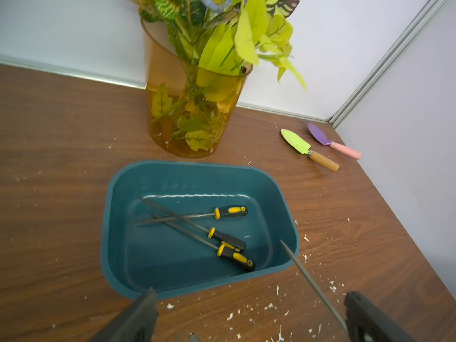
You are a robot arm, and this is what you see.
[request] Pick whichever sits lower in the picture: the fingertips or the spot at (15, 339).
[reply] the spot at (15, 339)
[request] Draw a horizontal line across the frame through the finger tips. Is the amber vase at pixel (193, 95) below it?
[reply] no
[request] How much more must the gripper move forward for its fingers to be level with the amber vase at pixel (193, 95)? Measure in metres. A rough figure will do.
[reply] 0.26m
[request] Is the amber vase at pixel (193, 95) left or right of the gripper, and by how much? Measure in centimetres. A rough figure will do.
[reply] 8cm left
